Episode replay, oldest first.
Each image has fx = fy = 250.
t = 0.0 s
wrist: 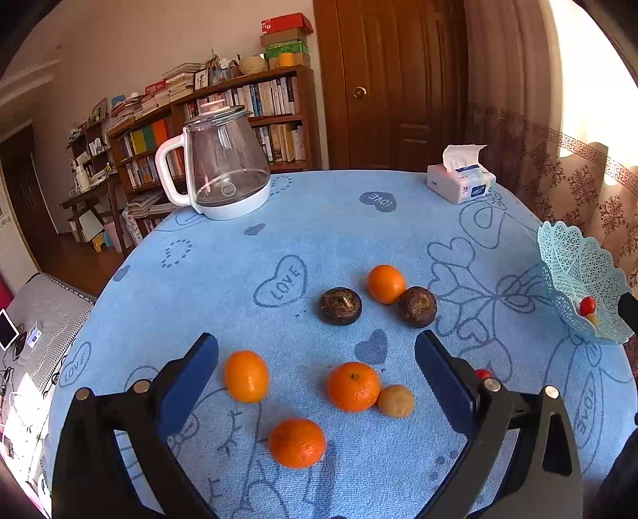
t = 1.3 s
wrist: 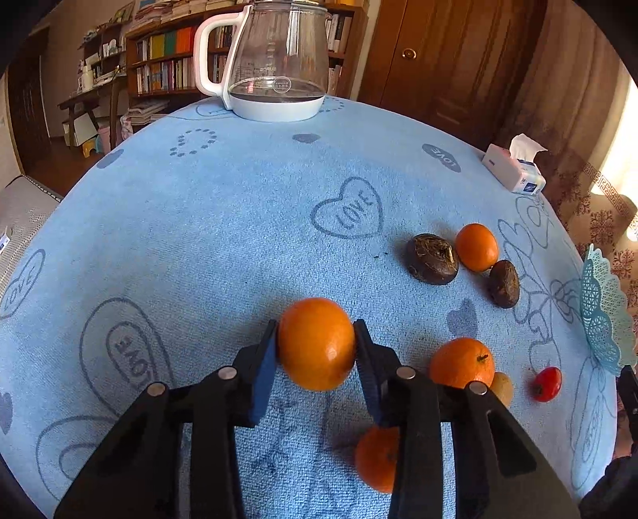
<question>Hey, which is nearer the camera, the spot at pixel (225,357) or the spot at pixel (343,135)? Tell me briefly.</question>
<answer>The nearer one is the spot at pixel (225,357).</answer>
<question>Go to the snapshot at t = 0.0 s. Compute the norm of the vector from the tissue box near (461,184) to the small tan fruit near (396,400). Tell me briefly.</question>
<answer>Best guess: 37.0 cm.</answer>
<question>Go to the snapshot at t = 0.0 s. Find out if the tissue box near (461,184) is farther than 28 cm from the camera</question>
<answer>yes</answer>
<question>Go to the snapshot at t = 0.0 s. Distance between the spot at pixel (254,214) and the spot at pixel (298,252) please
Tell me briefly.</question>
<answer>I get 13.8 cm.</answer>
